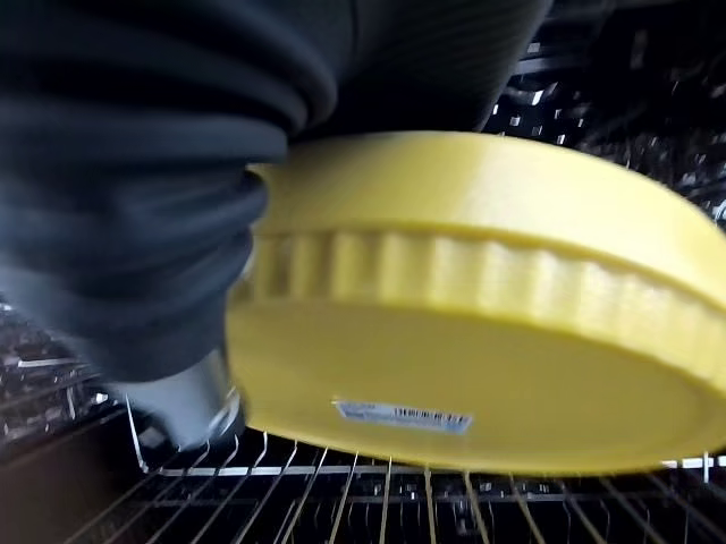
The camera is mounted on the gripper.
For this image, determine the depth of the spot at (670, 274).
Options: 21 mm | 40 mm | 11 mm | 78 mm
78 mm

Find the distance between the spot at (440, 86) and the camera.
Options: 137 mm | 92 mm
92 mm

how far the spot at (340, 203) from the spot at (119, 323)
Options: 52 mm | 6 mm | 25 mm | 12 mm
52 mm

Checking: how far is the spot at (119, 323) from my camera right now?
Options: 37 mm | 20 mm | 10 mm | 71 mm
71 mm

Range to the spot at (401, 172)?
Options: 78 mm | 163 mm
78 mm

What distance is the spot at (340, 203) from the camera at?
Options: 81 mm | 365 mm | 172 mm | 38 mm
81 mm

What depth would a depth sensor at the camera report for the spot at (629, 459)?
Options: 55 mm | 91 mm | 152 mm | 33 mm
152 mm

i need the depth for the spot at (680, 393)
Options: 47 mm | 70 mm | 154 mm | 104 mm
104 mm

